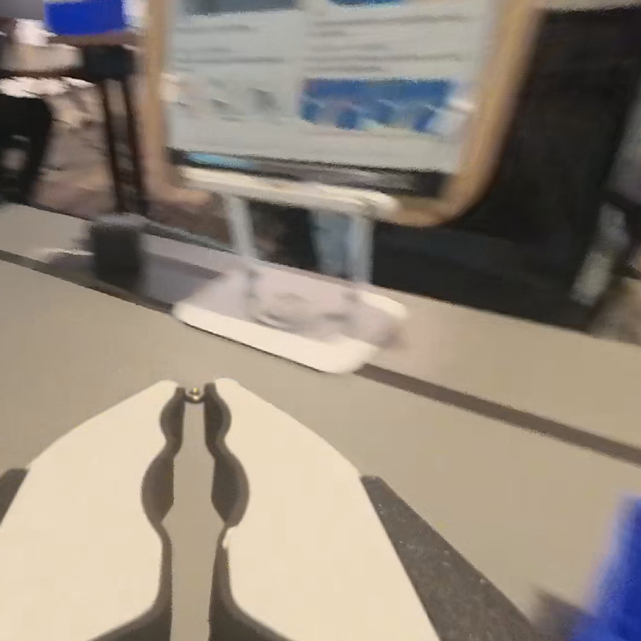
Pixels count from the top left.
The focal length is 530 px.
| the spot at (295, 516)-the spot at (56, 48) closer to camera | the spot at (295, 516) |
| depth reading for the spot at (121, 354) | 55.8 centimeters |
| the spot at (36, 69) depth | 230.6 centimeters |
| depth of the spot at (223, 18) | 51.7 centimeters |
| lens-to-spot at (51, 351) distance | 55.3 centimeters |
| the spot at (287, 91) depth (from camera) | 51.1 centimeters |
